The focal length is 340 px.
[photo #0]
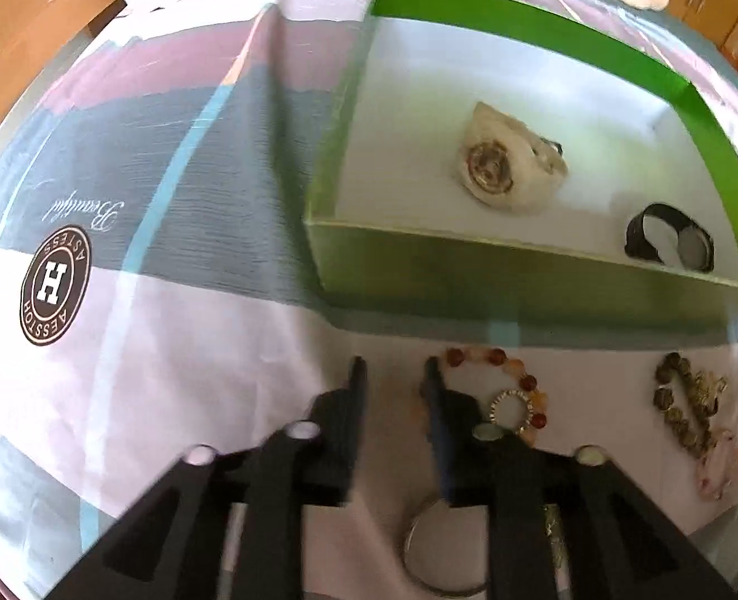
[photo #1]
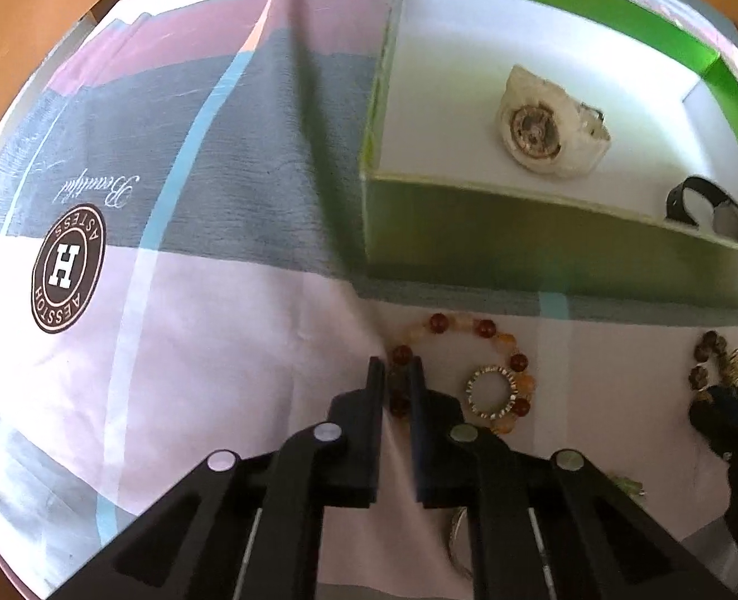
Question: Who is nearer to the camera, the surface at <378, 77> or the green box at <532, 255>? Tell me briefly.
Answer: The surface at <378, 77>, I think.

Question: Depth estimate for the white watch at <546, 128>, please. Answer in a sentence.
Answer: Its depth is about 12.8 cm.

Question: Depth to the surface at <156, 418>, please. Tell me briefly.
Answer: 12.8 cm.

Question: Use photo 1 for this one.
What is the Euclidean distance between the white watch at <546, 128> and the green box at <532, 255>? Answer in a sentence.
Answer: That's roughly 7.5 cm.

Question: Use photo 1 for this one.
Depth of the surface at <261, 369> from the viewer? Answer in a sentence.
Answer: It's roughly 13.3 cm from the lens.

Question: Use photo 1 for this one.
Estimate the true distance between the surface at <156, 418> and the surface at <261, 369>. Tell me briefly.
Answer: ~5.9 cm

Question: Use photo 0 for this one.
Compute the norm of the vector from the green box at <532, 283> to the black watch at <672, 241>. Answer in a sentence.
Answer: I get 17.3 cm.

